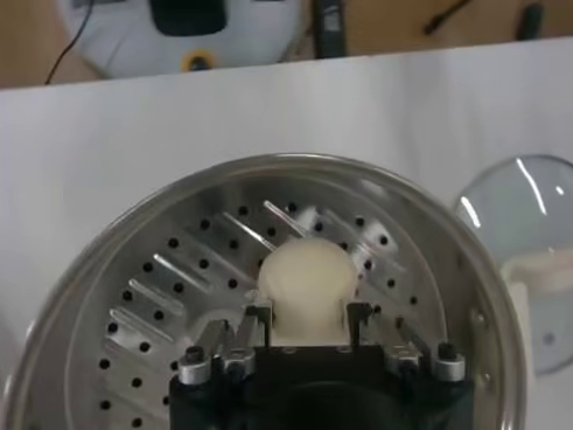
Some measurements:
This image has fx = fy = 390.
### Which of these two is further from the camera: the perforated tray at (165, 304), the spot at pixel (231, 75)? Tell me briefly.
The spot at pixel (231, 75) is the more distant one.

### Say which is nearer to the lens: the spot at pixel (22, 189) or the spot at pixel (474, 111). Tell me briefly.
That would be the spot at pixel (22, 189).

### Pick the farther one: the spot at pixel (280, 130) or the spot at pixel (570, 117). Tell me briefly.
I think the spot at pixel (570, 117).

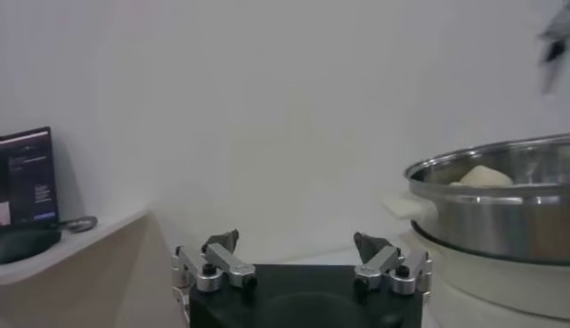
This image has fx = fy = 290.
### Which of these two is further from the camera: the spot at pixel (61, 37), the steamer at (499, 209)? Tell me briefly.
The spot at pixel (61, 37) is the more distant one.

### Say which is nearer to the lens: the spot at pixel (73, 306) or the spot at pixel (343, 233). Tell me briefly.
That would be the spot at pixel (343, 233).

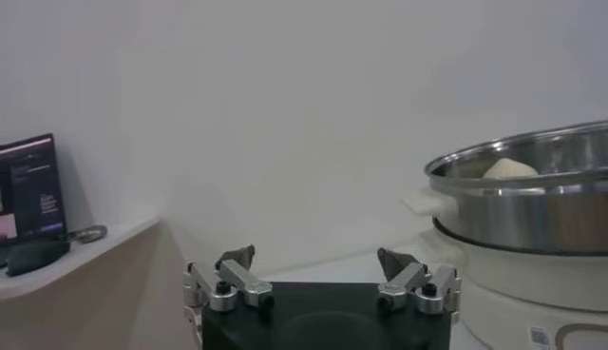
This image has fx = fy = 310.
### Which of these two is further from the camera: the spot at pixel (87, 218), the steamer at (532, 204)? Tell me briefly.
The spot at pixel (87, 218) is the more distant one.

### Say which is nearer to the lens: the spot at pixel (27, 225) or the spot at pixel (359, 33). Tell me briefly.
That would be the spot at pixel (359, 33).

